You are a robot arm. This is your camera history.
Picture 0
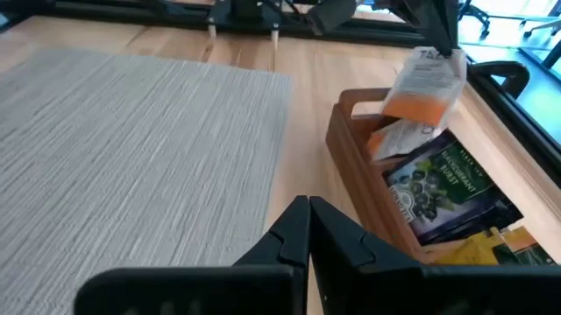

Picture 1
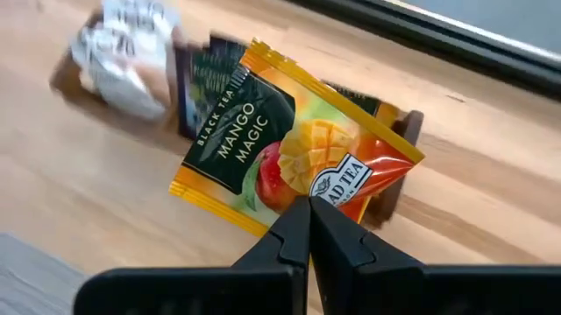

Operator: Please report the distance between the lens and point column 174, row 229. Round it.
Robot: About 22 centimetres.
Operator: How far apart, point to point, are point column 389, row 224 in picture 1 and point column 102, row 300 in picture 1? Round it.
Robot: ~21 centimetres
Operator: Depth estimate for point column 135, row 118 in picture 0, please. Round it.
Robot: I'd say 32 centimetres.
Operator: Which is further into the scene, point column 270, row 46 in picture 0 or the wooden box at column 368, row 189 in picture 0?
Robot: It would be point column 270, row 46 in picture 0.
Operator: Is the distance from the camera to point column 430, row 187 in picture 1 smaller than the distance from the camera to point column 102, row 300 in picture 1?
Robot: nope
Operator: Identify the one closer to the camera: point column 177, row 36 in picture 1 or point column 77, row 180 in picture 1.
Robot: point column 177, row 36 in picture 1
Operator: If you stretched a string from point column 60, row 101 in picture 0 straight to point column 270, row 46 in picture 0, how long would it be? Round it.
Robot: I'd say 31 centimetres.
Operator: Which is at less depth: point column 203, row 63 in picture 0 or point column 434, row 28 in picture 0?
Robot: Point column 434, row 28 in picture 0 is closer to the camera.
